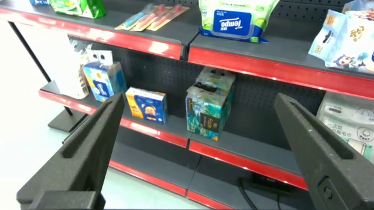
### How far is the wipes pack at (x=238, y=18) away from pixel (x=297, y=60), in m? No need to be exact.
Around 0.17m

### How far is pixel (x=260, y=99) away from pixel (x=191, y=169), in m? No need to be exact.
Around 0.50m

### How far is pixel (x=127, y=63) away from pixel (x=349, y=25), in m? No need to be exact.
Around 0.82m

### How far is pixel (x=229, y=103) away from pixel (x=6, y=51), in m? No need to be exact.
Around 2.04m

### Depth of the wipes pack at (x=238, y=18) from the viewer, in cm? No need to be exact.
Around 49cm

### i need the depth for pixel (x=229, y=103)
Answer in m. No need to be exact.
Around 0.76m

